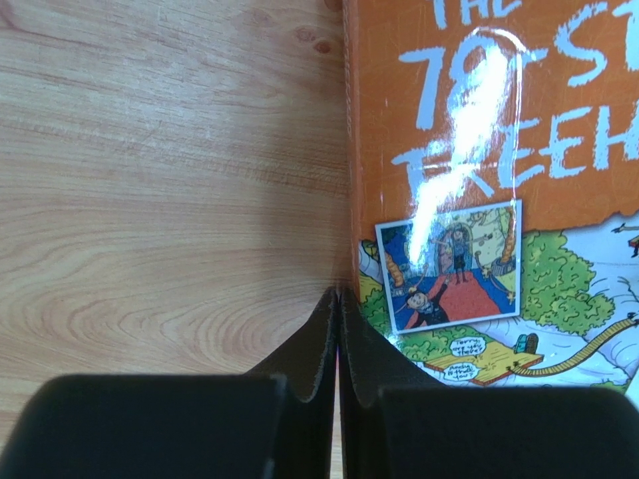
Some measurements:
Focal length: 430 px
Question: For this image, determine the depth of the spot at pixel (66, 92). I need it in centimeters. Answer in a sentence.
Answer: By my estimate, the spot at pixel (66, 92) is 11.5 cm from the camera.

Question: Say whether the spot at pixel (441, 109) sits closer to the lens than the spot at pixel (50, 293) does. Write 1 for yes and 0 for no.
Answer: 1

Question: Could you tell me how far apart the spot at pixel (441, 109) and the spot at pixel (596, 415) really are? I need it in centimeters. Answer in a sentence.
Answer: The spot at pixel (596, 415) lies at a distance from the spot at pixel (441, 109) of about 8.7 cm.

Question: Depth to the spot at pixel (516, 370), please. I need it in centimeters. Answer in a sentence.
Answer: The distance between the lens and the spot at pixel (516, 370) is 13.5 cm.

